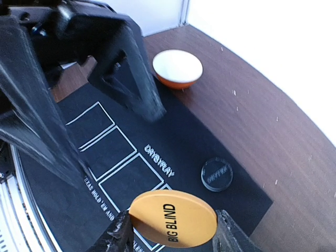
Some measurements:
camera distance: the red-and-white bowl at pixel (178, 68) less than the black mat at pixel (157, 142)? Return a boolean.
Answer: False
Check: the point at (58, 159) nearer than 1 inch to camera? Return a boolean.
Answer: False
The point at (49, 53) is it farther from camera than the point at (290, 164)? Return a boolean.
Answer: False
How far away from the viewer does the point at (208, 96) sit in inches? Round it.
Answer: 17 inches
